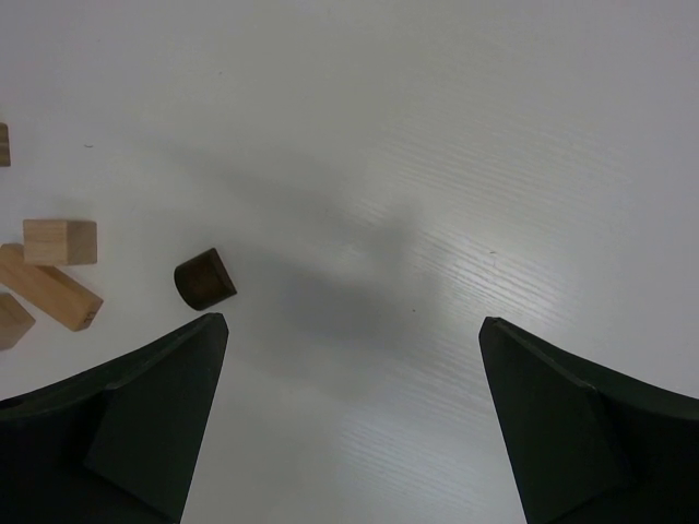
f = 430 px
1. In this photo, which edge of the tan cube at (55, 242) faces toward the dark brown block at (202, 281): right or left?
right
2. Would nudging the tan cube at (55, 242) leftward in the camera's view give it more room from the dark brown block at (202, 281)?
yes
